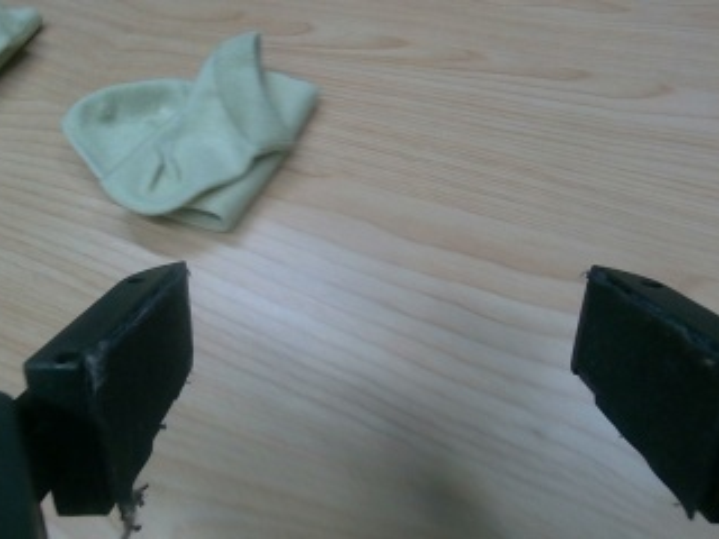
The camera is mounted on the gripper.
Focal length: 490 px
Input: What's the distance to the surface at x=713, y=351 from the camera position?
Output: approx. 6.7cm
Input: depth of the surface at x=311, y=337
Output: approx. 15.6cm
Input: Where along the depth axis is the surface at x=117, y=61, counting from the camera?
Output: approx. 24.1cm
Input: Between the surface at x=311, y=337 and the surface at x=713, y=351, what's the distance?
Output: approx. 10.9cm
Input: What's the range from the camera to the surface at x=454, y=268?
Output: approx. 16.9cm
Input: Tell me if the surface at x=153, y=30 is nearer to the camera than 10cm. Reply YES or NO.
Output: NO
